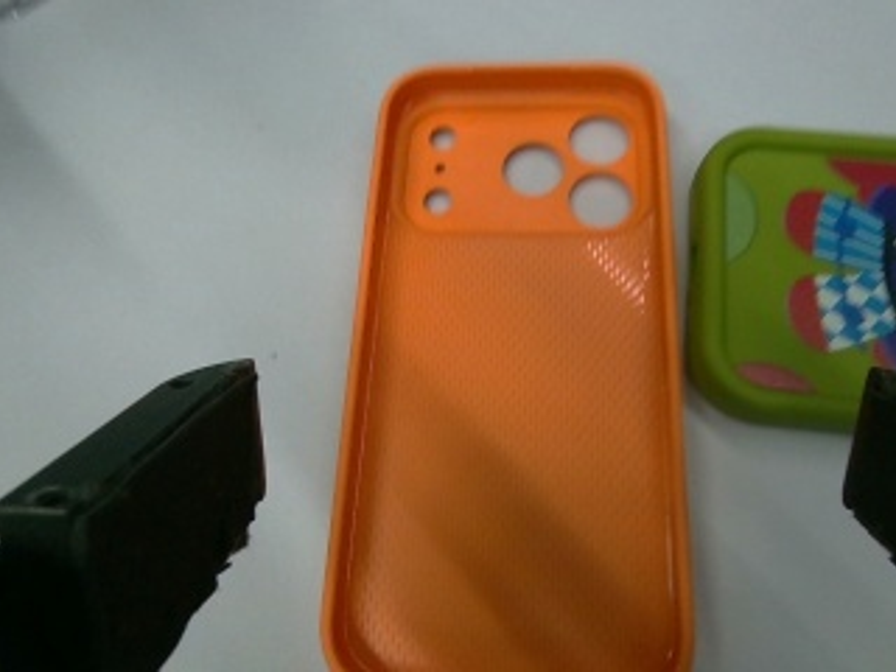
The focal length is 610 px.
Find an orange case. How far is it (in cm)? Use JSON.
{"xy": [516, 379], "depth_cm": 14.9}
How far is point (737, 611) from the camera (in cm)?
12.9
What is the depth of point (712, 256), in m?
0.145
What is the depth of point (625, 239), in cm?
15.9
